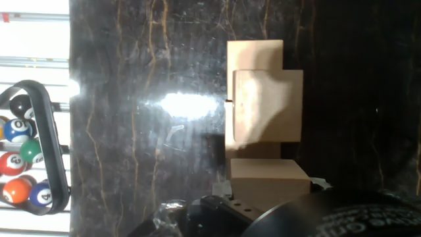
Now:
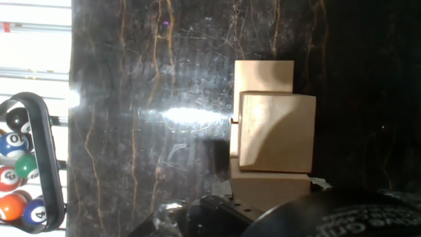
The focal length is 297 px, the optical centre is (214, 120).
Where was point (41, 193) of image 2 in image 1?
[46, 177]
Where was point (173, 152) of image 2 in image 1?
[172, 134]
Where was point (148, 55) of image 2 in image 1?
[144, 40]
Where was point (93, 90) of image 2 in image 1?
[93, 76]
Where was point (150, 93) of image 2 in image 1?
[147, 78]
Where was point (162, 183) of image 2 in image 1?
[162, 164]
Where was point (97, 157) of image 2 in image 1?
[99, 141]
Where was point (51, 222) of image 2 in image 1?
[56, 205]
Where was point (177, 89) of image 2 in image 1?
[173, 73]
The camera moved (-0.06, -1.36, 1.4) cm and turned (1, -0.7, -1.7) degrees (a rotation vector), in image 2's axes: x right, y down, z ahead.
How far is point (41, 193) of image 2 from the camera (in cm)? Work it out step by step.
In image 1: (46, 177)
Lens distortion: small
Corrected for the turn = (46, 177) rotated by (-1, 0.7, 1.7) degrees = (49, 177)
Disparity in y = 177 - 193 = -16 px
Pixels from centre = 177 - 120 = 57 px
Depth = (focal length × move down - pixels from centre × move ahead) / disparity = (297 × (-1.36) - 57 × 1.4) / (-16) = (-403.92 - 79.8) / (-16) = -483.72 / (-16) = 30.2 cm
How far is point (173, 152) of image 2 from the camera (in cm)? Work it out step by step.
In image 1: (172, 134)
Lens distortion: small
Corrected for the turn = (172, 134) rotated by (-1, 0.7, 1.7) degrees = (175, 138)
Disparity in y = 138 - 152 = -14 px
Pixels from centre = 138 - 120 = 18 px
Depth = (focal length × move down - pixels from centre × move ahead) / disparity = (297 × (-1.36) - 18 × 1.4) / (-14) = (-403.92 - 25.2) / (-14) = -429.12 / (-14) = 30.7 cm
